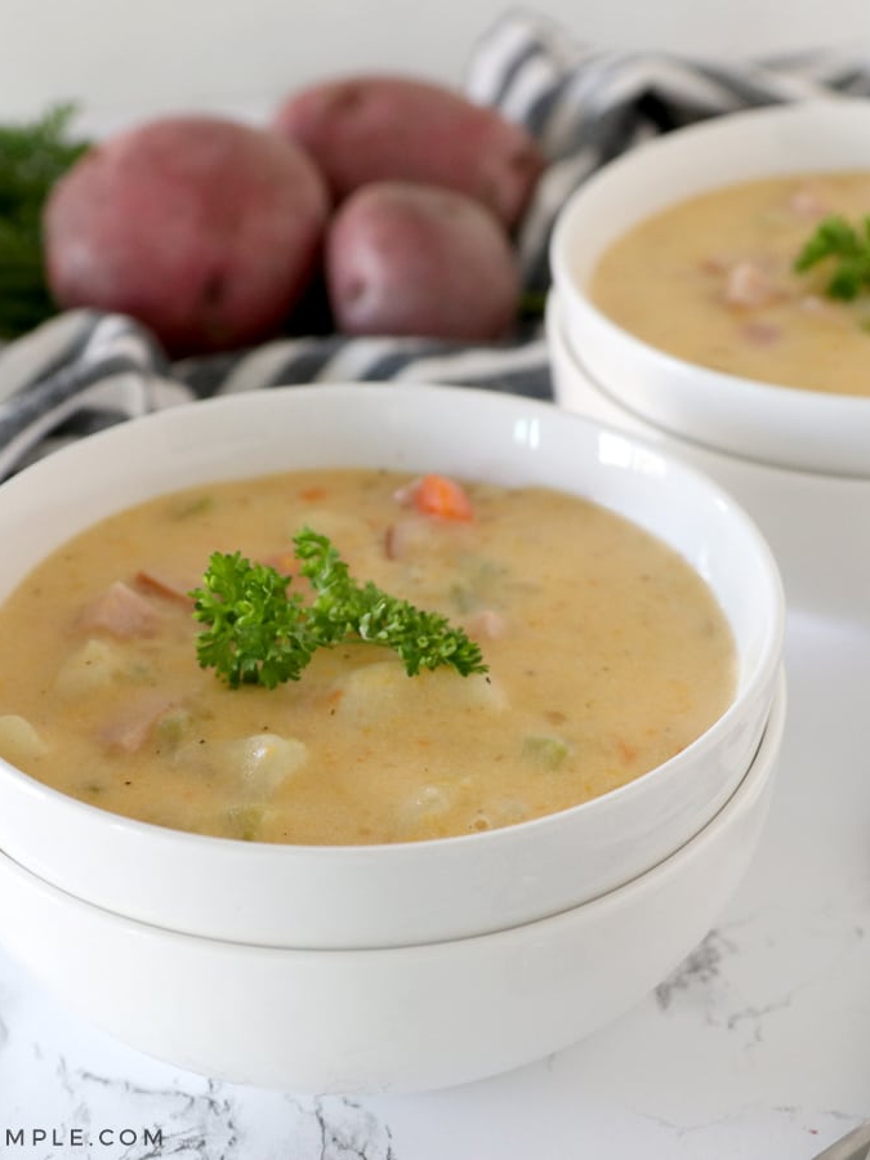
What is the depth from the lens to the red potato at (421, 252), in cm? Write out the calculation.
Edge pixels: (324, 265), (516, 265)
Physical size across the line of sight ≈ 5.2 cm
Size in pixels = 516 - 324 = 192 px
Focal length ≈ 2540 px
Distance from the camera = focal length · physical size / size in pixels = 2540 · 5.2 / 192 = 68.8 cm
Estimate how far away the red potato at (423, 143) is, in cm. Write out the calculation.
Edge pixels: (275, 121), (540, 167)
Physical size across the line of sight ≈ 7.8 cm
Size in pixels = √((540 - 275)² + (167 - 121)²) = 269 px
Distance from the camera = focal length · physical size / size in pixels = 2540 · 7.8 / 269 = 73.7 cm
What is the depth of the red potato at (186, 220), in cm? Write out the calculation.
Edge pixels: (43, 224), (327, 224)
Physical size across the line of sight ≈ 7.7 cm
Size in pixels = 327 - 43 = 284 px
Distance from the camera = focal length · physical size / size in pixels = 2540 · 7.7 / 284 = 68.9 cm
